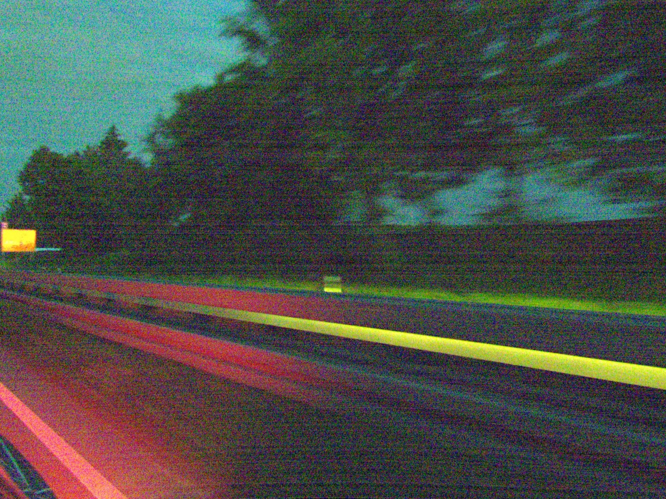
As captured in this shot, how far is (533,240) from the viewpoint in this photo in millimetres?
15838

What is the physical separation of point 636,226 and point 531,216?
13.0ft

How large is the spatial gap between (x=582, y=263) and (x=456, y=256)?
480 centimetres

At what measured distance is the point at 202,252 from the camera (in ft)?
101

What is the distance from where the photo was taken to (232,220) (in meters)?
29.5

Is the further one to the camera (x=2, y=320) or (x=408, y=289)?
(x=408, y=289)

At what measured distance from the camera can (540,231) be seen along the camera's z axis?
15759 mm

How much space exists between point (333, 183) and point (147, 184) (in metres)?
16.4

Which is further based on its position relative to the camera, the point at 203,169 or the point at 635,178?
the point at 203,169

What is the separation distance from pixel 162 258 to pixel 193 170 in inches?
510

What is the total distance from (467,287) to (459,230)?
3043 mm

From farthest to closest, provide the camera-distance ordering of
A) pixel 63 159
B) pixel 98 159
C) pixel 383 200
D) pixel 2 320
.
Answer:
pixel 98 159, pixel 63 159, pixel 383 200, pixel 2 320

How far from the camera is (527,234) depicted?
52.6 feet

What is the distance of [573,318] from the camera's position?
41.7 feet

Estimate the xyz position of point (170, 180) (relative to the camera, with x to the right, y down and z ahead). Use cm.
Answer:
(-1063, -440, 2732)

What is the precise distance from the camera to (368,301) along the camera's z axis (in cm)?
1839

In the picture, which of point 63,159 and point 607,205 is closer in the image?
point 607,205

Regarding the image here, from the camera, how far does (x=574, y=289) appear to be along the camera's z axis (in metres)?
14.0

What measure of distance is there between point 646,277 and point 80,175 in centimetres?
5226

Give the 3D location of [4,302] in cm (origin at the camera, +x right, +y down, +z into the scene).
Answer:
(-714, 112, 915)

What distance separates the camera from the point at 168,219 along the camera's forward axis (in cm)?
3765

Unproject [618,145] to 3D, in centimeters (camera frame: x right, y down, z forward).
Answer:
(1116, -395, 1605)

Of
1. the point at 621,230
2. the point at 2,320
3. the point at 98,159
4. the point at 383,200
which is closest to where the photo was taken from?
the point at 2,320
